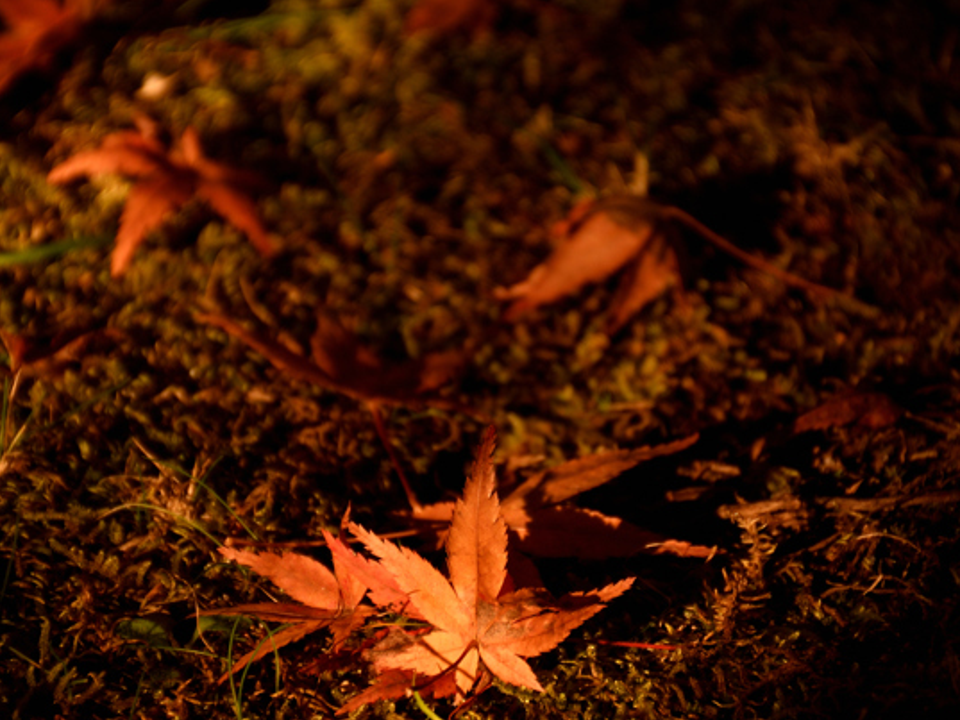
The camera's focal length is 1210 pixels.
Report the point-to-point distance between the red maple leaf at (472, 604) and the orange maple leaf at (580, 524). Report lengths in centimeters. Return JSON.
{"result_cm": 2.7}
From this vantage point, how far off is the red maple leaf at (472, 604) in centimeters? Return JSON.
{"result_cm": 19.0}
